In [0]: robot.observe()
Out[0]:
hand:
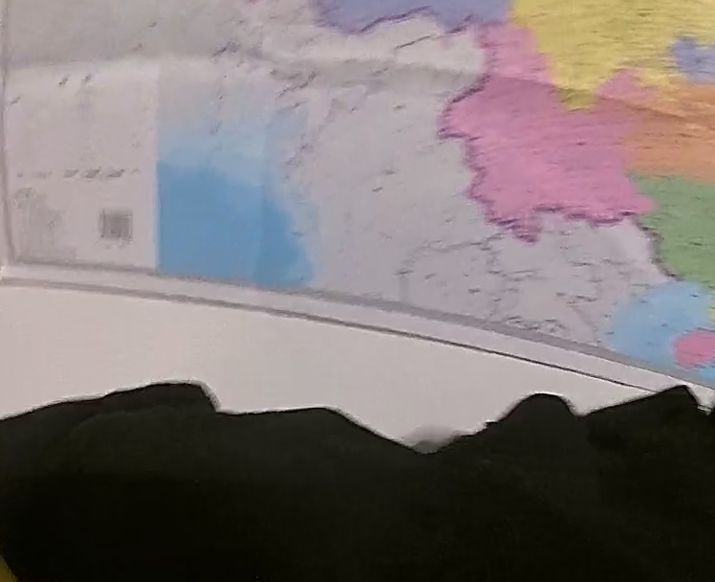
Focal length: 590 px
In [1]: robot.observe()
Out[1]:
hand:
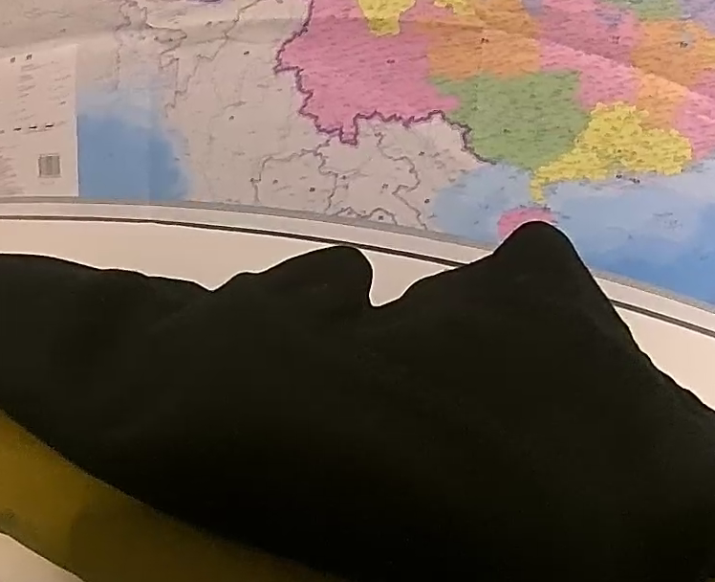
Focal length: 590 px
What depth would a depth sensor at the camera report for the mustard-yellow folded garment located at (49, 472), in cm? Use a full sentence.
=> The depth of the mustard-yellow folded garment located at (49, 472) is 20.5 cm.
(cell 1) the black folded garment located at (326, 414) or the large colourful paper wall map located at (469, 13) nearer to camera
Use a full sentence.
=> The nearer to the camera, of the black folded garment located at (326, 414) and the large colourful paper wall map located at (469, 13), is the black folded garment.
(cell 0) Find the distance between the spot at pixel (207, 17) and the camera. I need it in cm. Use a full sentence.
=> The photo places the spot at pixel (207, 17) at a depth of 35.7 cm.
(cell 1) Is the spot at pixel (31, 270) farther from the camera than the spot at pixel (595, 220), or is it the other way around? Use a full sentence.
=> Of the spot at pixel (31, 270) and the spot at pixel (595, 220), the camera is farther from the spot at pixel (595, 220).
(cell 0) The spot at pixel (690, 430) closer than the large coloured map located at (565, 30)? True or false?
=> true
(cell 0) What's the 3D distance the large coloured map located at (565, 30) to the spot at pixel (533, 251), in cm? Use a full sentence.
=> The direct distance between the large coloured map located at (565, 30) and the spot at pixel (533, 251) works out to 14.3 cm.
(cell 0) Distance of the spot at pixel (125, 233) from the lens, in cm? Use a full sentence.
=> Looking through the camera, the spot at pixel (125, 233) is about 40.6 cm away.
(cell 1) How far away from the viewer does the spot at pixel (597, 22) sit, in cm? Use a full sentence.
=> The photo places the spot at pixel (597, 22) at a depth of 37.1 cm.
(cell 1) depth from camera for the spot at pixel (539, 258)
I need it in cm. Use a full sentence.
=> The camera depth at the spot at pixel (539, 258) is 30.5 cm.
